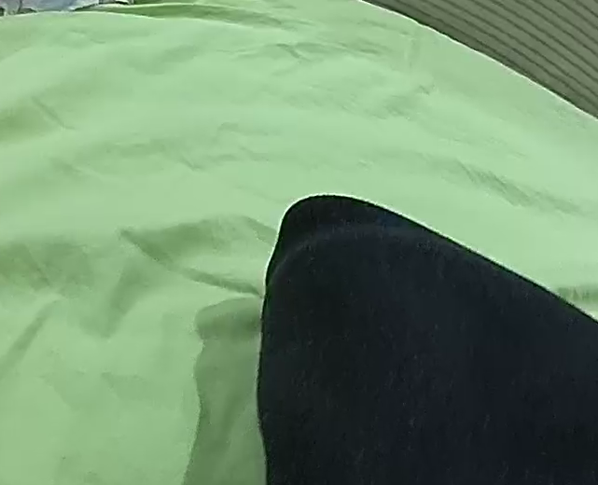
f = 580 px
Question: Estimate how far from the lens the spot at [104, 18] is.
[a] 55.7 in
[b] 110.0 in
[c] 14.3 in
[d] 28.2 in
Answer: [c] 14.3 in

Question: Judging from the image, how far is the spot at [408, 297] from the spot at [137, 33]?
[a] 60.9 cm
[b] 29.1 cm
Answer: [b] 29.1 cm

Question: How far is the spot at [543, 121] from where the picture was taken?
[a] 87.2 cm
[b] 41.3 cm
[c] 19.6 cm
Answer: [b] 41.3 cm

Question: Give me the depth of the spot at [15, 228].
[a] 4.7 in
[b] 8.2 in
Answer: [b] 8.2 in

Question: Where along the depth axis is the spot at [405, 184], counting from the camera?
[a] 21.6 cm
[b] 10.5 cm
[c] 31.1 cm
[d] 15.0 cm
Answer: [c] 31.1 cm

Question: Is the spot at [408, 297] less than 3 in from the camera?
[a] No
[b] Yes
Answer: [a] No

